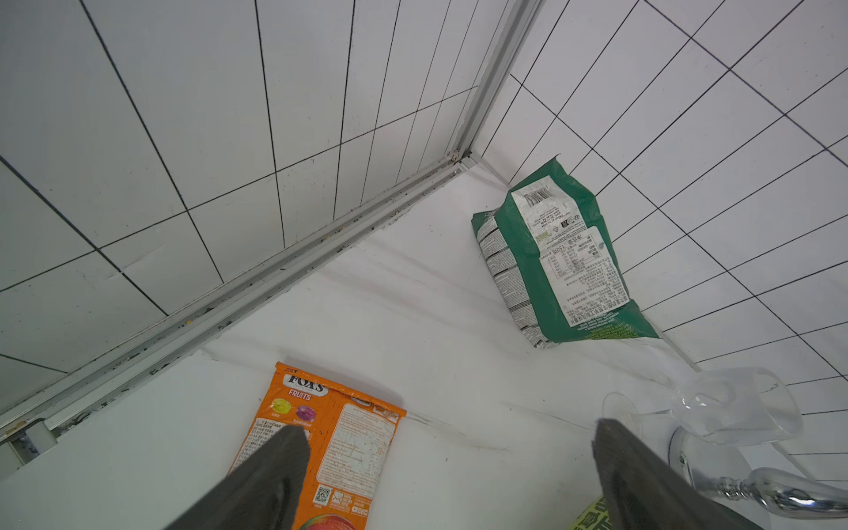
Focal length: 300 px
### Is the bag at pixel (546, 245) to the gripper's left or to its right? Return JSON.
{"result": "right"}

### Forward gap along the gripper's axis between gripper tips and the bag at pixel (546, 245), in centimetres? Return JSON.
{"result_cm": 28.6}

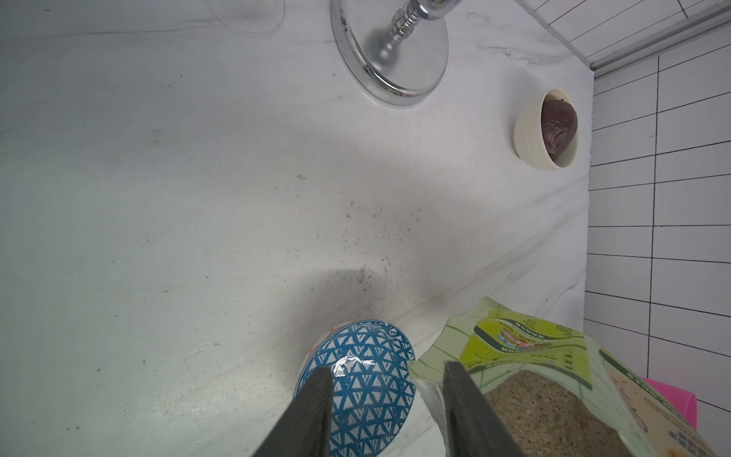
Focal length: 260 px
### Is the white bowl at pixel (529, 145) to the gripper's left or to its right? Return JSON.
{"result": "right"}

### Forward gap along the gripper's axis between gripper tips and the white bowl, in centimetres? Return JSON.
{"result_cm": 31.9}

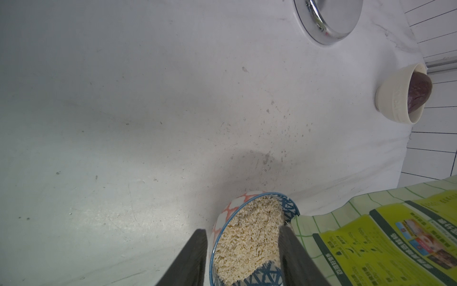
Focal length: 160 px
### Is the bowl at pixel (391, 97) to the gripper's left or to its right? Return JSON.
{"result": "right"}

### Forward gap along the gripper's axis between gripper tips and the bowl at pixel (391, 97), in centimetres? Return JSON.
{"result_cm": 26.3}

